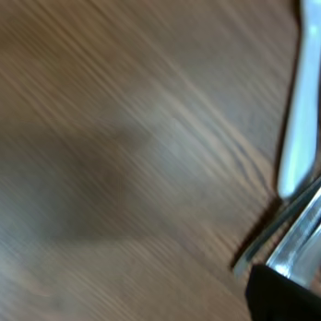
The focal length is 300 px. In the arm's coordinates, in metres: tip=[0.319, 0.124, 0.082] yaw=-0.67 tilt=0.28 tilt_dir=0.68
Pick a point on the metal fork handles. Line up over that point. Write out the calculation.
Metal fork handles: at (319, 207)
Where the gripper would land: (106, 193)
Error right in the picture: about 0.138 m
Error up in the picture: about -0.009 m
Picture right, in the arm's axes = (cos(yaw), sin(yaw)) = (cos(-0.67), sin(-0.67)) = (0.784, -0.621)
Picture up, in the arm's axes = (-sin(yaw), cos(yaw)) = (0.621, 0.784)
Move = error right * picture right + error up * picture up = 0.138 * (0.784, -0.621) + (-0.009) * (0.621, 0.784) = (0.103, -0.093) m
Goal = tip + move = (0.319, 0.124) + (0.103, -0.093) = (0.422, 0.031) m
Distance to move = sqrt(0.103^2 + (-0.093)^2) = 0.139 m
Already lined up (within 0.02 m)? 0.139 >= 0.02, so no
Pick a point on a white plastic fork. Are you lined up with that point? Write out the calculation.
White plastic fork: at (302, 102)
Where the gripper would land: (106, 193)
Error right in the picture: about 0.118 m
Error up in the picture: about 0.057 m
Picture right, in the arm's axes = (cos(yaw), sin(yaw)) = (cos(-0.67), sin(-0.67)) = (0.784, -0.621)
Picture up, in the arm's axes = (-sin(yaw), cos(yaw)) = (0.621, 0.784)
Move = error right * picture right + error up * picture up = 0.118 * (0.784, -0.621) + 0.057 * (0.621, 0.784) = (0.128, -0.029) m
Goal = tip + move = (0.319, 0.124) + (0.128, -0.029) = (0.447, 0.095) m
Distance to move = sqrt(0.128^2 + (-0.029)^2) = 0.131 m
Lined up (within 0.02 m)? 0.131 >= 0.02, so no
